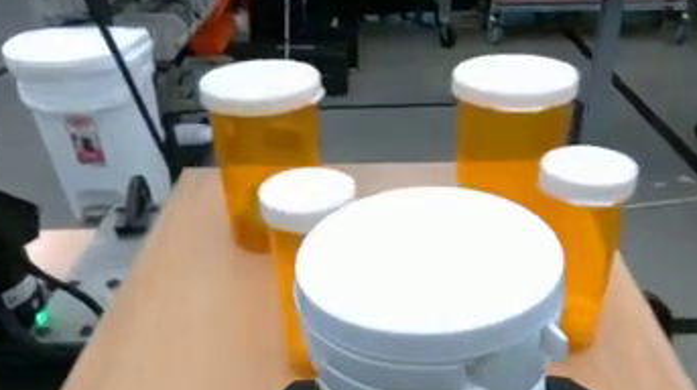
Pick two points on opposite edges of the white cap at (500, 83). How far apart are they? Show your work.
Real span ~ 4.4 cm
Endpoints: (452, 83), (578, 83)
Apparent span = 578 - 452 = 126 px
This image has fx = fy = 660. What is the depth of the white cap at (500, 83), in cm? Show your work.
Distance = focal length * real span / apparent span = 660 * 4.4 / 126 = 23.0 cm
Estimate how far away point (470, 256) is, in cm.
9.1
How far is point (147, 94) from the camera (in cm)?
214.3
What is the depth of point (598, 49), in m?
2.397
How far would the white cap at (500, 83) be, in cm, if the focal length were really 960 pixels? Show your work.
Distance = focal length * real span / apparent span = 960 * 4.4 / 126 = 33.5 cm
